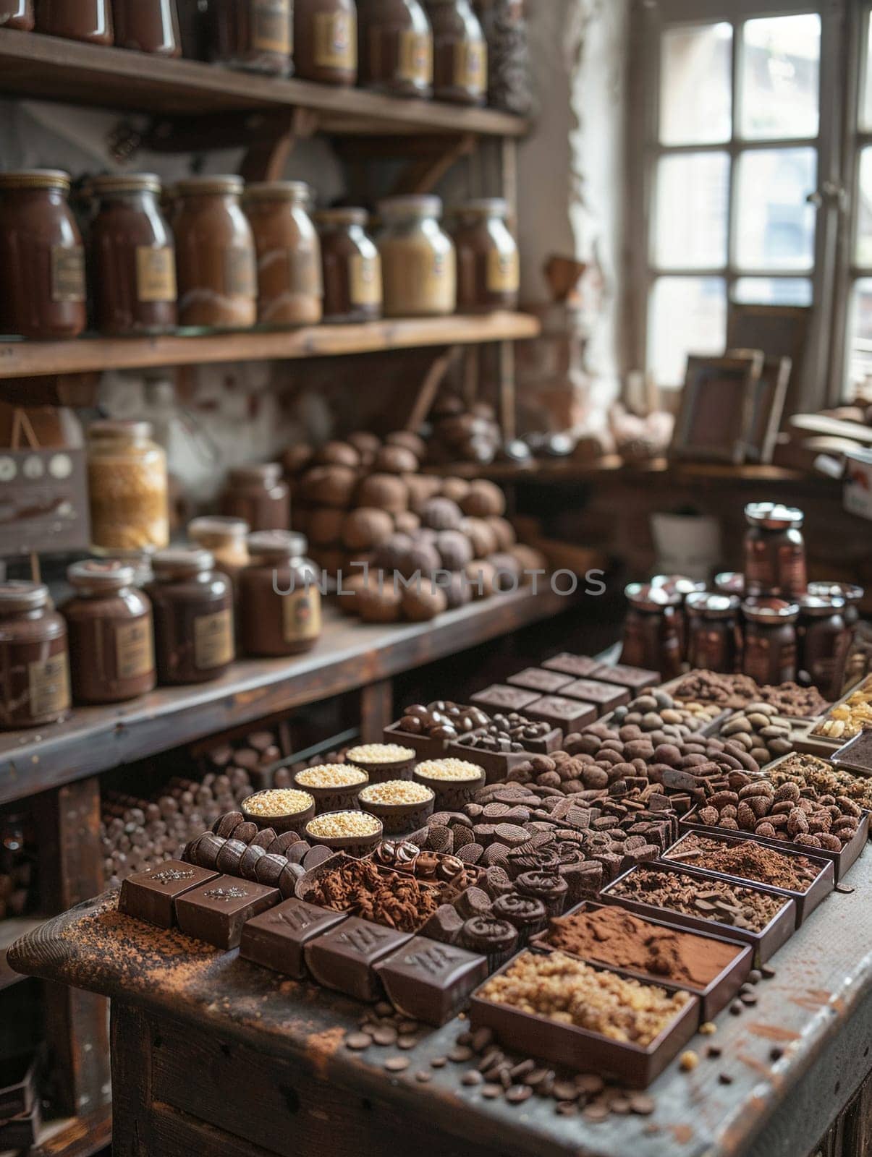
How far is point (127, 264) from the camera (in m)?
2.539
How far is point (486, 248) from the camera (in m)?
3.500
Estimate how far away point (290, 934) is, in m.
1.539
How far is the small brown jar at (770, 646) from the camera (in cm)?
258.2
